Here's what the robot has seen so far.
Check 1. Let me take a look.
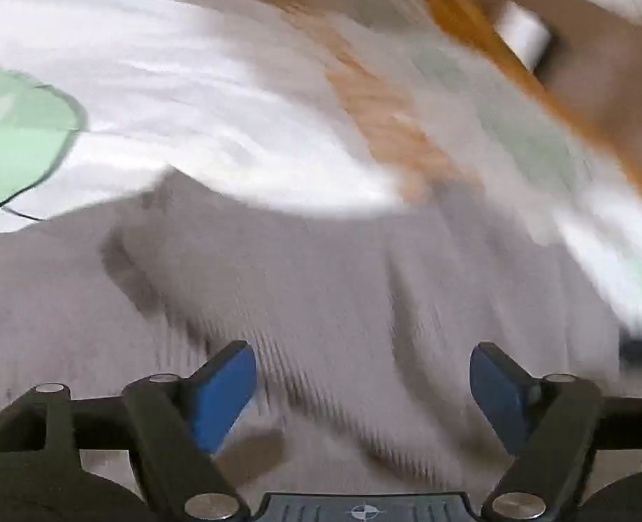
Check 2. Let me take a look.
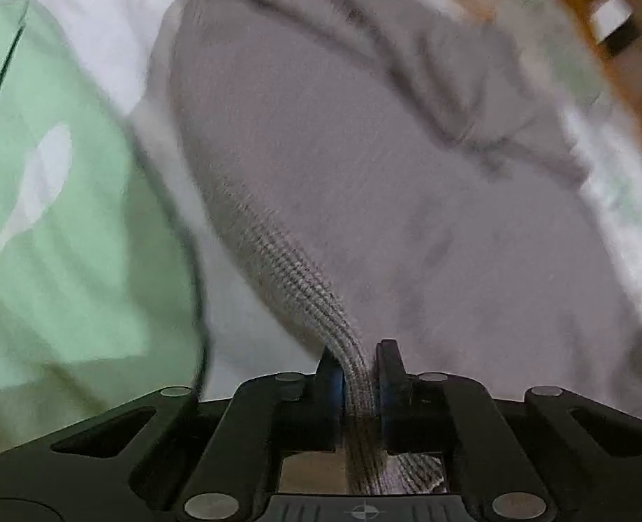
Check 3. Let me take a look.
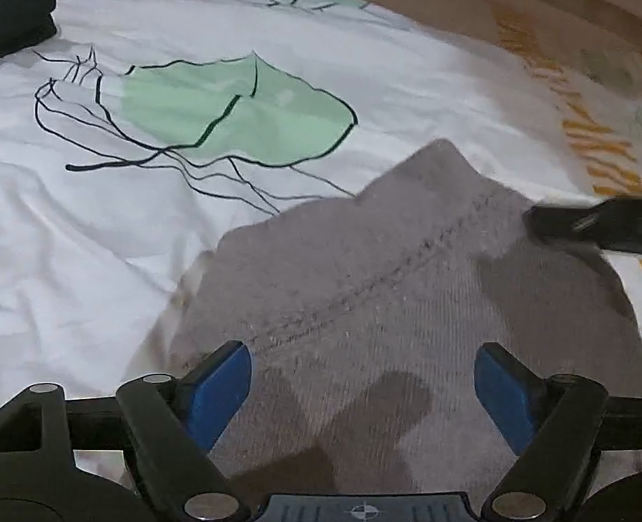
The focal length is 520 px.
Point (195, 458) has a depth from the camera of 75 mm.
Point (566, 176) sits 494 mm from the camera.
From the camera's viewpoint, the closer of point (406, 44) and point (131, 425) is point (131, 425).
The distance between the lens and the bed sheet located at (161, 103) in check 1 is 413 mm.
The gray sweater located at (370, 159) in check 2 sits 289 mm from the camera.
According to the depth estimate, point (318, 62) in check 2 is 311 mm from the camera.
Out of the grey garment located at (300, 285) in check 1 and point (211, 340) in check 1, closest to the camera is point (211, 340) in check 1.
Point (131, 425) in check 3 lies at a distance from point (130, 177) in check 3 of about 271 mm.
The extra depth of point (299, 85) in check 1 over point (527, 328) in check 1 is 227 mm.
